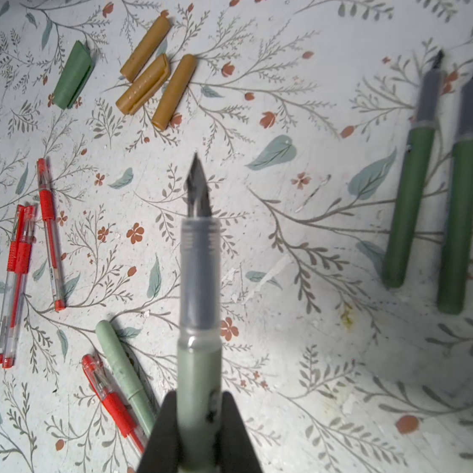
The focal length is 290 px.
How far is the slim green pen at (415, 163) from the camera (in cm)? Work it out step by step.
Real size ~ 12.4 cm
Edges: (390, 287), (439, 50)
Apparent size = sqrt((439 - 390)**2 + (287 - 50)**2) = 242 px
Depth = focal length * real size / apparent size = 290 * 12.4 / 242 = 14.9 cm
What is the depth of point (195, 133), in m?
0.23
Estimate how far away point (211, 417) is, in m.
0.07
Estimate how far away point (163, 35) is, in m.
0.25
